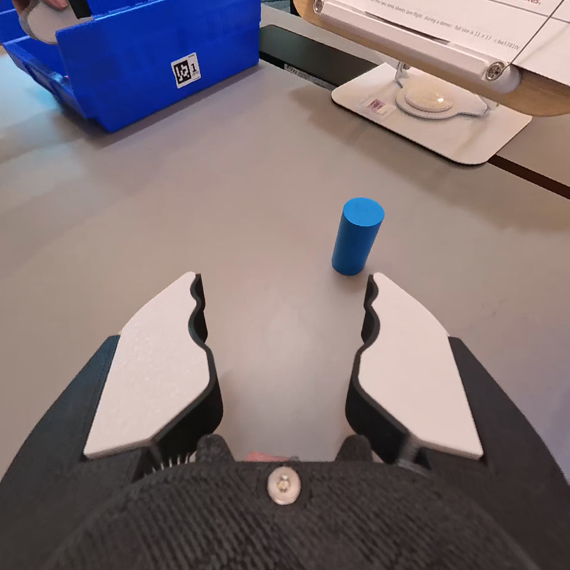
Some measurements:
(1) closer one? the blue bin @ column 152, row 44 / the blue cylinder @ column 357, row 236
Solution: That's the blue cylinder.
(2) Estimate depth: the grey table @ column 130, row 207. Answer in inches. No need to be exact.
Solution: 11 inches, roughly.
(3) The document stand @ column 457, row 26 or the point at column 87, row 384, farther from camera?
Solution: The document stand @ column 457, row 26 is more distant.
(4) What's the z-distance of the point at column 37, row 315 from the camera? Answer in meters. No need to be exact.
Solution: 0.23 meters, roughly.
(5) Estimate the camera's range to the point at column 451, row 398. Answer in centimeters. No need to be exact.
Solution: The camera is 7 centimeters from the point at column 451, row 398.
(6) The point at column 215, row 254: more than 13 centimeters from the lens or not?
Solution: yes
